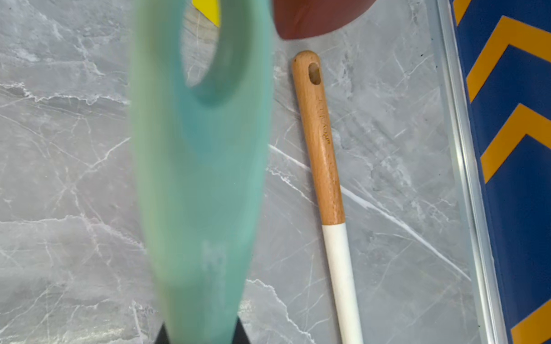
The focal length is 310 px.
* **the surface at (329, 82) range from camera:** 270 millimetres
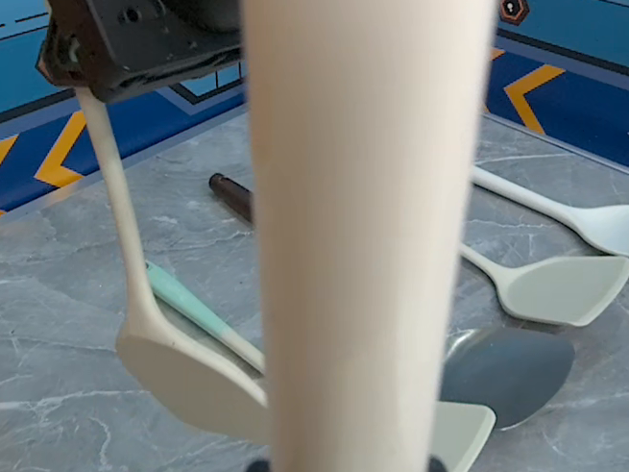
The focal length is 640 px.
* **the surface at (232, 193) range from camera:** 619 millimetres
